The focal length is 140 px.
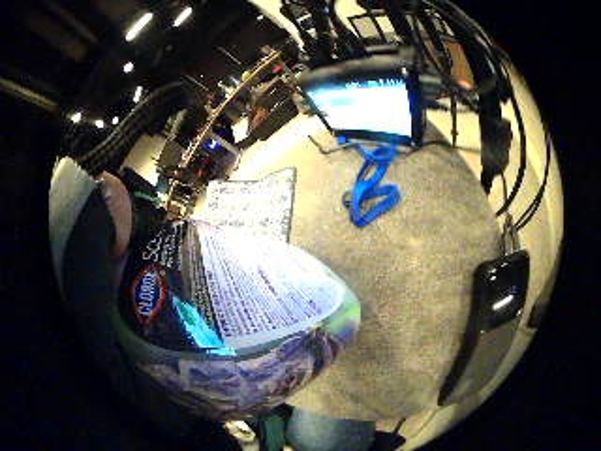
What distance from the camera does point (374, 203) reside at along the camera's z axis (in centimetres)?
12.9

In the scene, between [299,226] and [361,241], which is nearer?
[361,241]

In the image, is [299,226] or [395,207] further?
[299,226]

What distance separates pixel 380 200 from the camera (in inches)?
5.00

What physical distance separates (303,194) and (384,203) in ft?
0.34

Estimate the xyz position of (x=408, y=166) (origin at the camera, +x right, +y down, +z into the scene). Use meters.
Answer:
(0.103, -0.051, 0.117)

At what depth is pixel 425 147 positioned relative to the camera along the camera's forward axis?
10.8 centimetres

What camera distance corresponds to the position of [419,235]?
0.10 metres

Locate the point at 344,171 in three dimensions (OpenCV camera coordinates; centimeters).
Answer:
(4.7, -5.4, 16.0)

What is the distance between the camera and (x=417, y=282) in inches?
3.35

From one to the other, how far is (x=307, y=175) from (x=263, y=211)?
87 mm

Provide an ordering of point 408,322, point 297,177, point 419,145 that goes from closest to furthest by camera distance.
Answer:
point 408,322
point 419,145
point 297,177

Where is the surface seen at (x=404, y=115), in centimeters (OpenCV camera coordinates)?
(8.9, -9.1, 9.1)

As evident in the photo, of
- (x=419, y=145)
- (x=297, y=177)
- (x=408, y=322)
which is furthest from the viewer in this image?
(x=297, y=177)

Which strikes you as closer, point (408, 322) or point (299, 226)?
point (408, 322)

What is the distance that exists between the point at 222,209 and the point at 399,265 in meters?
0.31

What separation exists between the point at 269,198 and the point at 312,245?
10.9 cm

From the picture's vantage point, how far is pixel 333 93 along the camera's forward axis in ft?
0.35

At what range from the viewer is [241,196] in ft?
0.88

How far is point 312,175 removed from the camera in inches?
7.38

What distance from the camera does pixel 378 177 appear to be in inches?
5.04

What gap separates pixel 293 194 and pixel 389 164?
12.7 cm

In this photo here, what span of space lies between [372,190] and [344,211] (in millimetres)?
36
